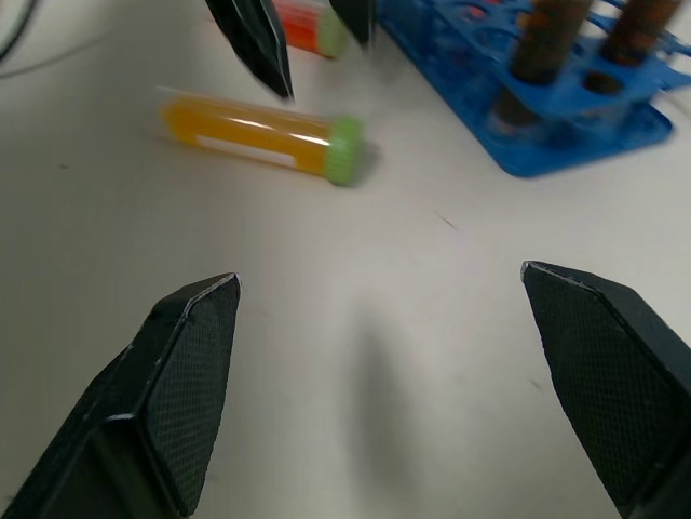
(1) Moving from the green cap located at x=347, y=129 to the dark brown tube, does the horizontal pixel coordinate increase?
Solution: Yes
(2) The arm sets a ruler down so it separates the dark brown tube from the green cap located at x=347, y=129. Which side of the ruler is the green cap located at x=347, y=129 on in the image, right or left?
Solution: Left
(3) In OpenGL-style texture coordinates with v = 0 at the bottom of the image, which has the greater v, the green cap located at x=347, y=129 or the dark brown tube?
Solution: The dark brown tube
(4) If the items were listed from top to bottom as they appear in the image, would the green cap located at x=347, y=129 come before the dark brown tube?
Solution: No
